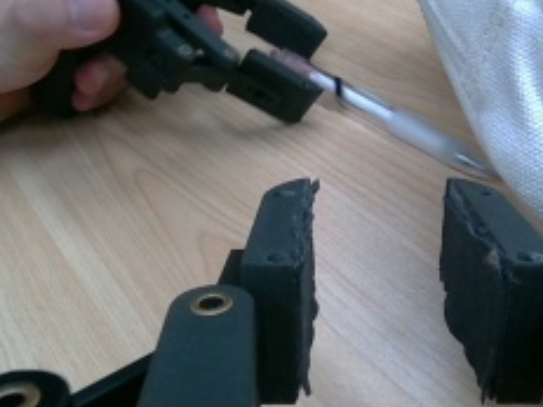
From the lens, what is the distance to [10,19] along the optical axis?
0.228 m

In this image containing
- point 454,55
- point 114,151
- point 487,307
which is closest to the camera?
point 487,307

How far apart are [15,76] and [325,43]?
0.161 meters

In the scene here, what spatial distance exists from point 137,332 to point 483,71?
0.482ft

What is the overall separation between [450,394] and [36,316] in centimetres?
15.5

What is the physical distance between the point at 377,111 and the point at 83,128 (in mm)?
159

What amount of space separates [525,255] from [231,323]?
0.044 metres

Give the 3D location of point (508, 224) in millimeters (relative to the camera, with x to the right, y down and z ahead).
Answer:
(40, 4, 81)

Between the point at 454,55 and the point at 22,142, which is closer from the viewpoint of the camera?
the point at 454,55

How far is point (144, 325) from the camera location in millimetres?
193

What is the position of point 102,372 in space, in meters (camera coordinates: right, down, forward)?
(-0.057, 0.058, 0.184)

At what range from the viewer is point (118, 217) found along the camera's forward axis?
9.26 inches

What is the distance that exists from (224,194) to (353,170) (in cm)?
5.8

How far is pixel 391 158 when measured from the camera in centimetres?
22.1

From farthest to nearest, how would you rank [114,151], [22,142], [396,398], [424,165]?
[22,142] > [114,151] > [424,165] > [396,398]

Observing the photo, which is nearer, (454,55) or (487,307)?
(487,307)

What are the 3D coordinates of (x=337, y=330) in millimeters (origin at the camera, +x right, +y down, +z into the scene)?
(23, 43, 172)

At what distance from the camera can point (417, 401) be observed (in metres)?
0.150

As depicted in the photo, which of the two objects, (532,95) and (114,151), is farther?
(114,151)

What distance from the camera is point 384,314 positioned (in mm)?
172

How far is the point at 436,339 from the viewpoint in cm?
16.1

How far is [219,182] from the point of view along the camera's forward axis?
236 mm

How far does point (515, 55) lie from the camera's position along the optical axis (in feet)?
0.320
